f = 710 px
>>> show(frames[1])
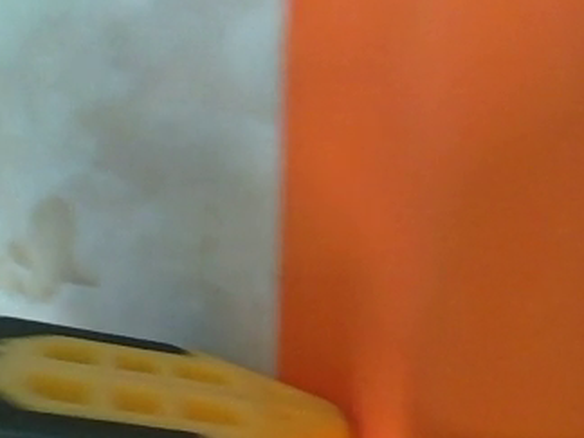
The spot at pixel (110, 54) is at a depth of 16.6 cm.
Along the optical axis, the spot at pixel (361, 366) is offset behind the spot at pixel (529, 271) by 2.5 cm.
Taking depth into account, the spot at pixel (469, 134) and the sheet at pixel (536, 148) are 1.1 cm apart.
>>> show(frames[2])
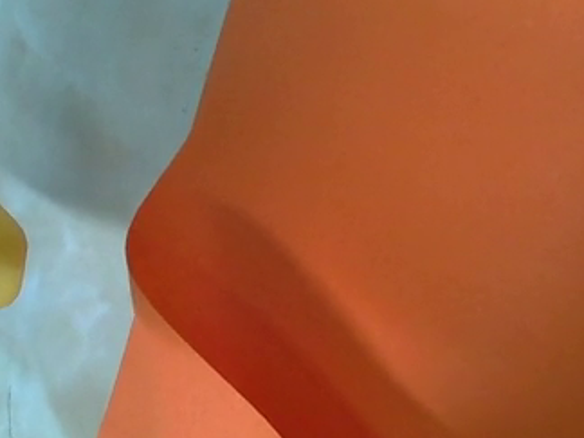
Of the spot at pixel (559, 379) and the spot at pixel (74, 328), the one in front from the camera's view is the spot at pixel (559, 379).
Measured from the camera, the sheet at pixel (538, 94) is 9.7 cm away.
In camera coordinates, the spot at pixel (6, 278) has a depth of 12.6 cm.
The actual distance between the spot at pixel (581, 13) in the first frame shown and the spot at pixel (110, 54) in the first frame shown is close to 10.8 cm.
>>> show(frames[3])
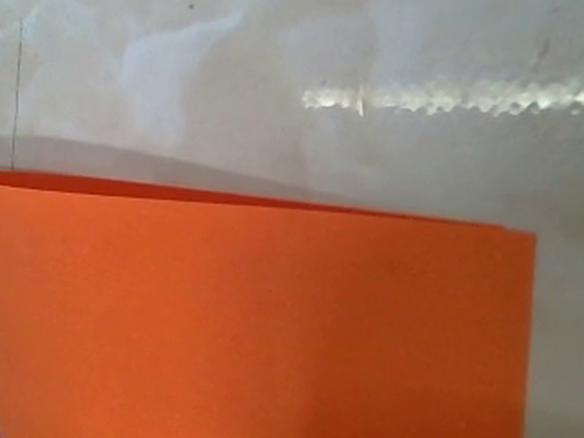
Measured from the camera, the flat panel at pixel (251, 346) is 9.1 cm away.
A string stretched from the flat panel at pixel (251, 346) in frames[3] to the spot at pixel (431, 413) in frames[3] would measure 2.5 cm.
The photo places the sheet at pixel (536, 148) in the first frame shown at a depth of 9.9 cm.
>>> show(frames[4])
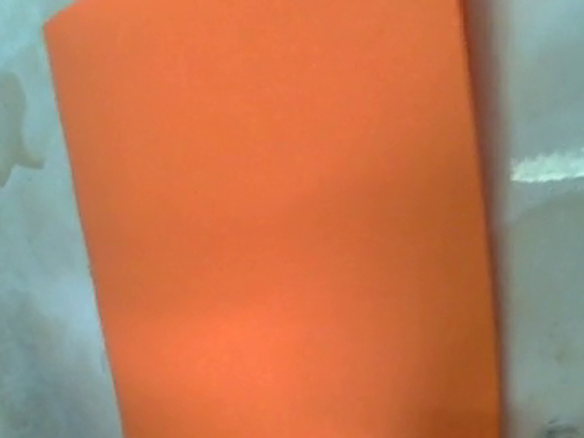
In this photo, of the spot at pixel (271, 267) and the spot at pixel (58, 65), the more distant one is the spot at pixel (58, 65).
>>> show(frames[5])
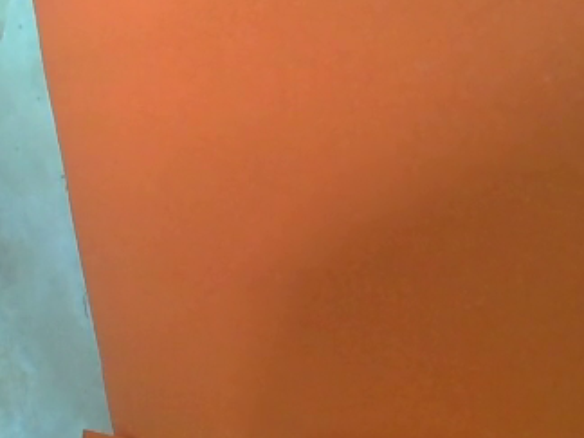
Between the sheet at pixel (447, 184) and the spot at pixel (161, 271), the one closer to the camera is the sheet at pixel (447, 184).
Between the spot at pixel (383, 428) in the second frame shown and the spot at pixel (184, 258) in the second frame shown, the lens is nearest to the spot at pixel (383, 428) in the second frame shown.
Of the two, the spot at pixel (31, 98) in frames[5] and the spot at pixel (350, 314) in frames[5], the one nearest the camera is the spot at pixel (350, 314) in frames[5].
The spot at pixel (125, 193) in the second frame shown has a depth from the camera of 15.7 cm.
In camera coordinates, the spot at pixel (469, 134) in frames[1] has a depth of 10.6 cm.
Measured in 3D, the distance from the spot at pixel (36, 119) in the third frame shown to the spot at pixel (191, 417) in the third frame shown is 5.1 cm.
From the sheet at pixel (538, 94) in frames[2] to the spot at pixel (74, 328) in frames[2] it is 11.8 cm.
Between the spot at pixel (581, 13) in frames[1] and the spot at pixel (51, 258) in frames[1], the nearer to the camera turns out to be the spot at pixel (581, 13) in frames[1].
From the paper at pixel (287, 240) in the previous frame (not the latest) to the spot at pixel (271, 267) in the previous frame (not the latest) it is 0.6 cm.
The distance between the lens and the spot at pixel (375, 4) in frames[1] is 11.7 cm.
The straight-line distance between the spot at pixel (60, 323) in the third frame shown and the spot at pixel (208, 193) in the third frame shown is 4.2 cm.
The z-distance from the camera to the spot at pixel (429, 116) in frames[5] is 6.8 cm.
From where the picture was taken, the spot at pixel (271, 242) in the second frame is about 12.7 cm away.
